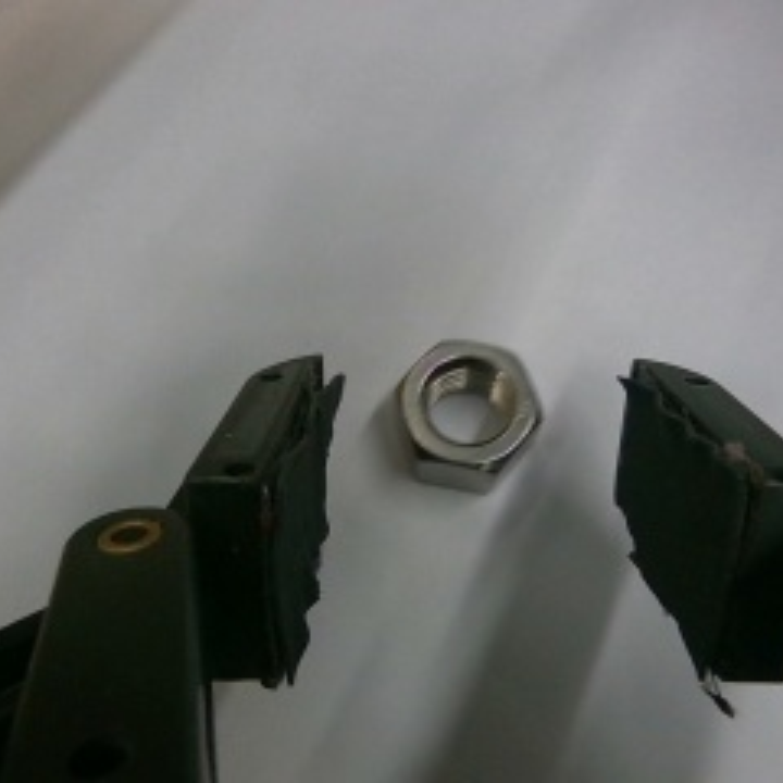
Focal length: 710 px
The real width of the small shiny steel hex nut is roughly 2.1 cm.
